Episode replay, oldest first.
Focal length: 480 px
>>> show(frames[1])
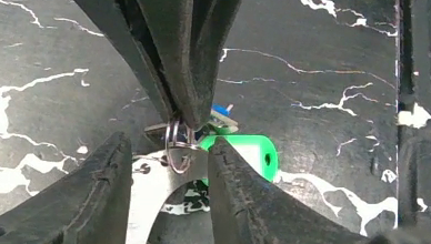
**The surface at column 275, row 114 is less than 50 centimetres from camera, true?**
Yes

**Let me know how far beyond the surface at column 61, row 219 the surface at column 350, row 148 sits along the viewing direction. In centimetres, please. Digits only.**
15.7

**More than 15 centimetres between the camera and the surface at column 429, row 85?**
Yes

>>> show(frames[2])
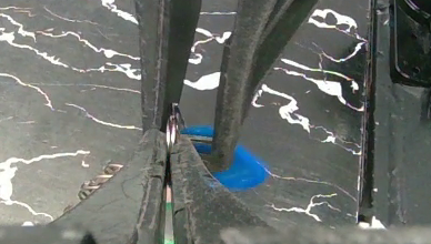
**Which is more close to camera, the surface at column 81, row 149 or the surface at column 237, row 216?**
surface at column 237, row 216

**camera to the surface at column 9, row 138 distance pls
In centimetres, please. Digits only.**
26.4

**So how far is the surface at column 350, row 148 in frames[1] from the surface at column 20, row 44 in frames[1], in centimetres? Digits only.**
17.3

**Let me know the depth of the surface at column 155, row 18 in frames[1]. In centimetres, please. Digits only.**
12.2

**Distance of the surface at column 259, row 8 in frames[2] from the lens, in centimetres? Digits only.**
13.5

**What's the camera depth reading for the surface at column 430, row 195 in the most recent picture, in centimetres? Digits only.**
31.1

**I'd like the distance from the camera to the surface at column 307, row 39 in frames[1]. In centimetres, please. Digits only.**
26.2

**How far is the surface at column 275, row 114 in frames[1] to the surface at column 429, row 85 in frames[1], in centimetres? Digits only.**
8.8

